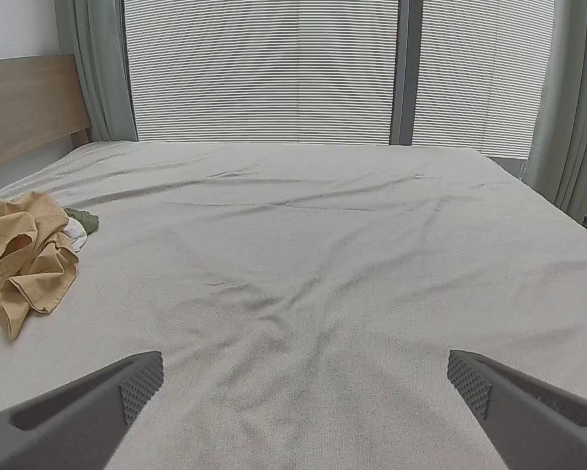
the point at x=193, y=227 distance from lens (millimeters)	687
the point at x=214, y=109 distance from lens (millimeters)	1443
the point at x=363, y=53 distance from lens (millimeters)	1287
